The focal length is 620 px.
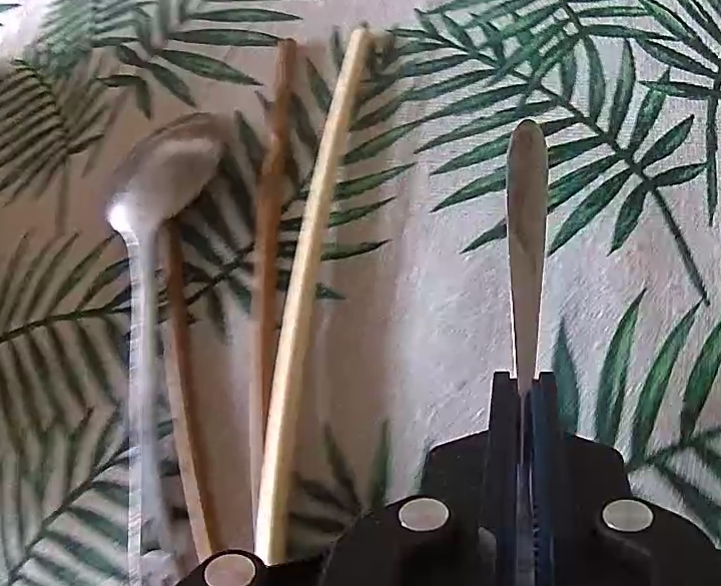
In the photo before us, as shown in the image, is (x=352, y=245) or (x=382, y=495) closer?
(x=382, y=495)

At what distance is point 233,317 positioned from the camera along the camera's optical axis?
0.556 feet

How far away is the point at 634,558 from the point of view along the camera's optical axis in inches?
2.73

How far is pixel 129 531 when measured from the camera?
0.158 meters

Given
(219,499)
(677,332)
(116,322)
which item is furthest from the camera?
(116,322)

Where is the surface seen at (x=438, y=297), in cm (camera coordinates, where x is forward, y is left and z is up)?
(15.4, -1.9, -0.1)

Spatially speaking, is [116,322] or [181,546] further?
[116,322]

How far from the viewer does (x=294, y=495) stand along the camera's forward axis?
5.79 inches

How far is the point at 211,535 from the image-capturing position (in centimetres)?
15.0

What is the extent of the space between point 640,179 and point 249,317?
0.365 feet

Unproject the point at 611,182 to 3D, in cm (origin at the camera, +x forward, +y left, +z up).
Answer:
(15.0, -6.5, 2.9)

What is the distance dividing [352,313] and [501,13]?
0.107m

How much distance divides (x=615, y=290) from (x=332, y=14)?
0.136m

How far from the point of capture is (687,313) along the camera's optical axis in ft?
0.435

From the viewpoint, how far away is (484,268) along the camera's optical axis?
0.152 metres

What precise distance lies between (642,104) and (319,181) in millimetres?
94

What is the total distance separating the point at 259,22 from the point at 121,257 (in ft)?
0.318

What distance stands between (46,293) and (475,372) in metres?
0.148

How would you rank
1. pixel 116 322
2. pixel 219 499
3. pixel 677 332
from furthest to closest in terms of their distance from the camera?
pixel 116 322, pixel 219 499, pixel 677 332

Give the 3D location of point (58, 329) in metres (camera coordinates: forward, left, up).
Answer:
(0.189, 0.102, -0.013)

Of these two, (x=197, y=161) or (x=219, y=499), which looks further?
(x=197, y=161)

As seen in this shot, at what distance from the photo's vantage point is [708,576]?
6.1 cm

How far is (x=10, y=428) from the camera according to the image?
7.20 inches
